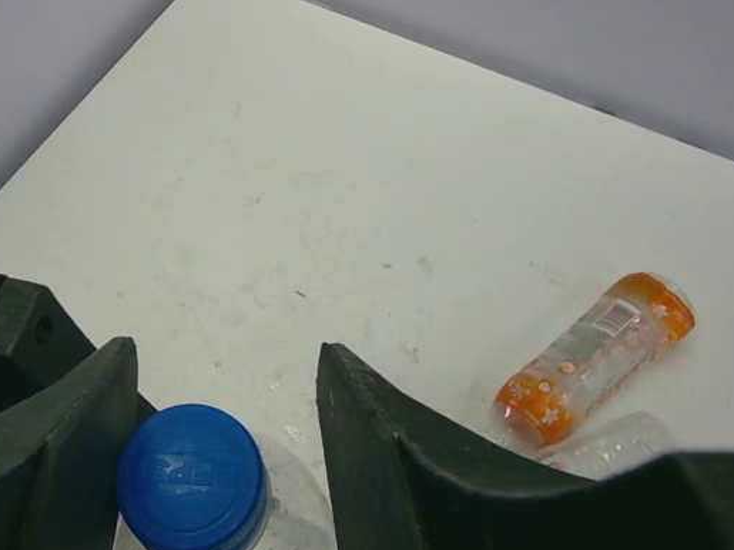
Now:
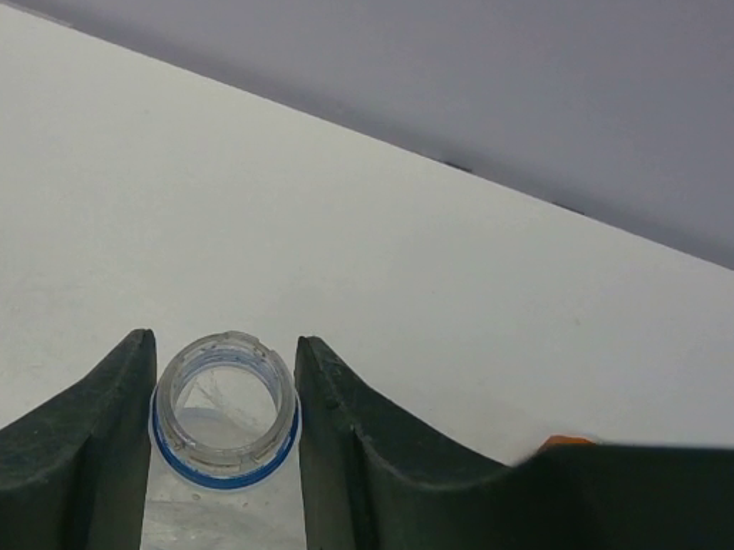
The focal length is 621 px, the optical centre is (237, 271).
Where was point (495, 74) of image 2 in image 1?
[629, 44]
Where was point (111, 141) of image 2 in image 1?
[357, 87]
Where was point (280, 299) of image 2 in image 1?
[460, 189]
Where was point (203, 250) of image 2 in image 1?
[412, 157]
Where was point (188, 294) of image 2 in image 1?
[401, 182]
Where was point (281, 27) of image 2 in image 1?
[479, 12]
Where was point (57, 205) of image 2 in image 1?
[322, 126]
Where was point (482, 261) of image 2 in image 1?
[609, 174]
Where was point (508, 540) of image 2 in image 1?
on the gripper
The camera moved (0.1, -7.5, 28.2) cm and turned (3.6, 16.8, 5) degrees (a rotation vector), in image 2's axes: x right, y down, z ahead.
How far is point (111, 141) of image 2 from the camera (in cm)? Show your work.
Same point in image 1: (357, 87)
Lens distortion: small
With the camera's turn undone = (357, 87) rotated by (-3.6, -16.8, -5) degrees = (159, 129)
Parallax in x = 159 - 111 = 48 px
Pixels from centre = 159 - 237 = -78 px
Depth = (focal length * move right - pixels from centre * move ahead) / parallax = (621 * 0.1 - (-78) * 28.2) / 48 = (62.1 - (-2199.6)) / 48 = 2261.7 / 48 = 47.1 cm
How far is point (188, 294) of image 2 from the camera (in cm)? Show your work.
Same point in image 1: (401, 182)
Lens distortion: small
With the camera's turn undone = (401, 182) rotated by (-3.6, -16.8, -5) degrees = (209, 218)
Parallax in y = 218 - 294 = -76 px
Pixels from centre = 218 - 271 = -53 px
Depth = (focal length * move down - pixels from centre * move ahead) / parallax = (621 * (-7.5) - (-53) * 28.2) / (-76) = (-4657.5 - (-1494.6)) / (-76) = -3162.9 / (-76) = 41.6 cm
